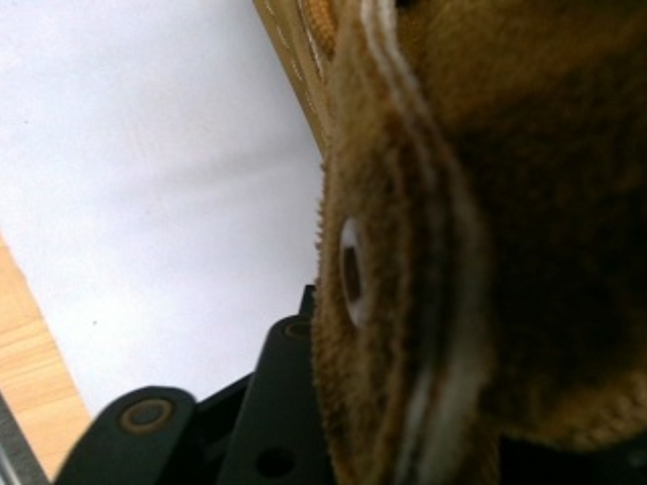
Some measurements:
**Question:** Quick one: depth of the surface at (83, 104) (millimeters)?
**Answer:** about 168 millimeters

**Question:** Can you tell how far the surface at (142, 332) is from the camera (millimeters)?
**Answer:** about 187 millimeters

**Question:** Range to the surface at (211, 229) (millimeters)?
**Answer:** about 177 millimeters

**Question:** How much distance separates the camera from the surface at (187, 77) (millimeters)?
**Answer:** about 165 millimeters

**Question:** What's the depth of the surface at (193, 382) in this frame (millimeters)?
**Answer:** about 191 millimeters

